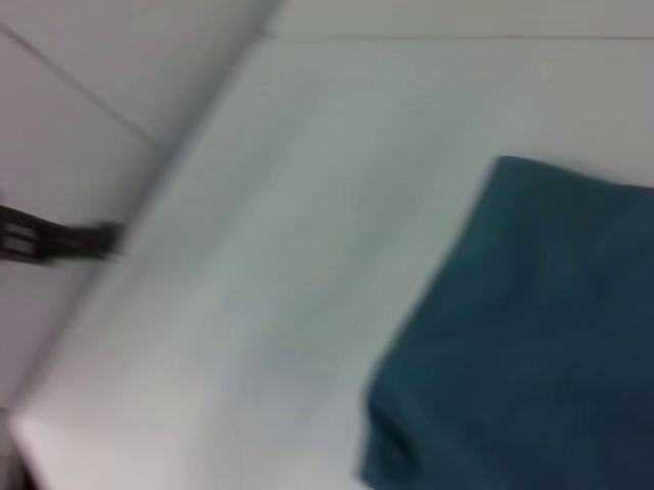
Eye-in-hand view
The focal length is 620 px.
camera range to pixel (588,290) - 14.9 inches.
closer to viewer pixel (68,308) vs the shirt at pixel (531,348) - The shirt at pixel (531,348).
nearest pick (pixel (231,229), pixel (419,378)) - Pixel (419,378).
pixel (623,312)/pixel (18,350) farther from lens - Pixel (18,350).
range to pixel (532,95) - 19.5 inches.
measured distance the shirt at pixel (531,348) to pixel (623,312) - 2.3 inches.
